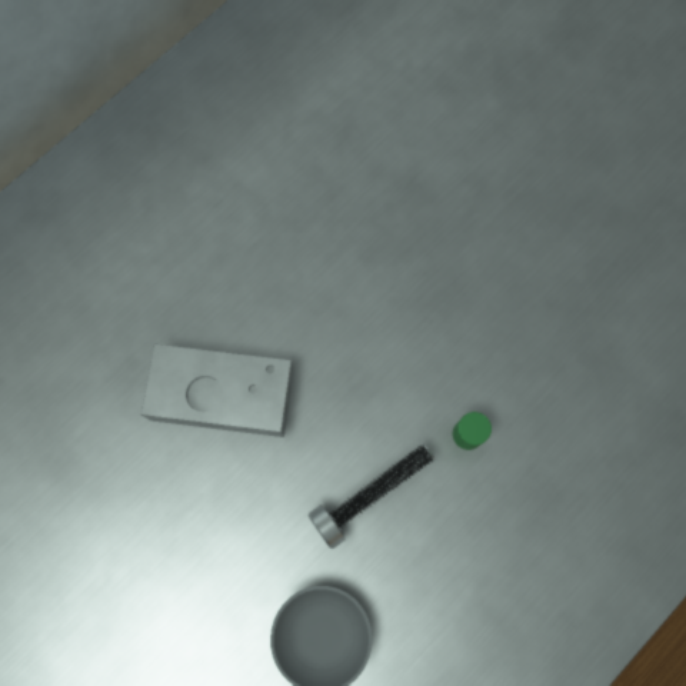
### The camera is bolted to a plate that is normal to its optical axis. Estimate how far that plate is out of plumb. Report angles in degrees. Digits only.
76

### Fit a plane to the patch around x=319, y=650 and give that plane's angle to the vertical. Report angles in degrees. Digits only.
90

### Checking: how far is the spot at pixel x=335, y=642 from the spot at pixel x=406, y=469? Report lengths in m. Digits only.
0.162

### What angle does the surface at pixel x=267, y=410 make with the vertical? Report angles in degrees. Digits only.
90

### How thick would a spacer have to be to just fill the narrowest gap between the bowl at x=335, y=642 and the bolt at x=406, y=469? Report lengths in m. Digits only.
0.031

